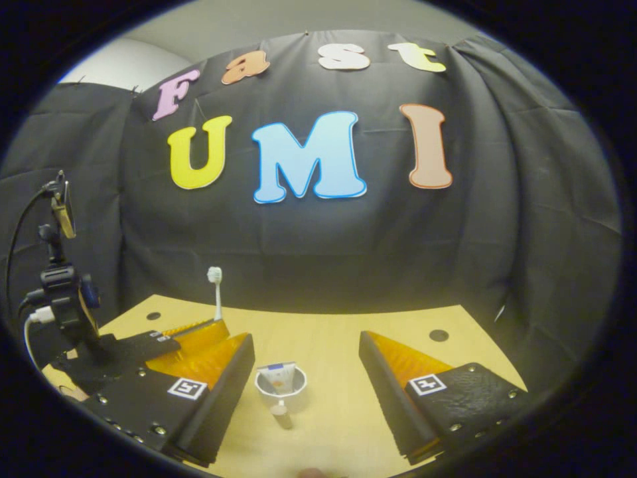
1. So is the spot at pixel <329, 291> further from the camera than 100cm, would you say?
no
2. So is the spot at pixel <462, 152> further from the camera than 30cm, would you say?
yes
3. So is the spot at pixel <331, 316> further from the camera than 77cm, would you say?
no
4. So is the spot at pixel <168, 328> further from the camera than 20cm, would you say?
yes
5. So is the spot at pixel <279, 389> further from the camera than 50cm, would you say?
no
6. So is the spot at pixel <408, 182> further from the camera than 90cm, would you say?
no
